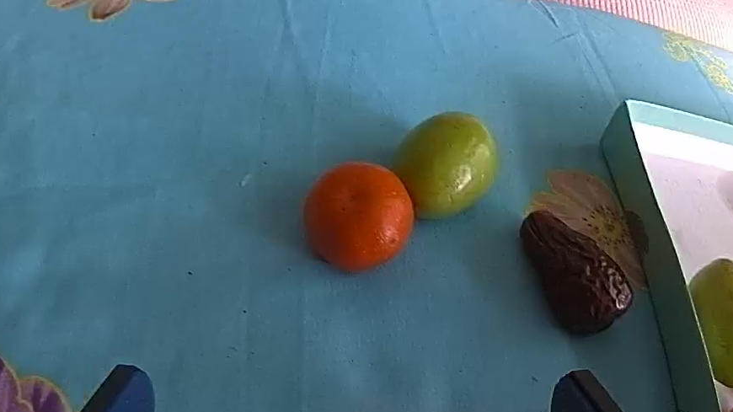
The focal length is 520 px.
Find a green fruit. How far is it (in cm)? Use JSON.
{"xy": [449, 156], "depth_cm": 19.3}
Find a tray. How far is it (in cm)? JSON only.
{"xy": [711, 189], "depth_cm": 24.7}
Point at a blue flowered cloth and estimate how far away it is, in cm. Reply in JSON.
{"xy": [18, 179], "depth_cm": 18.8}
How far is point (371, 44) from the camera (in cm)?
27.2
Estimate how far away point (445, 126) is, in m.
0.200
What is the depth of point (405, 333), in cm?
17.8
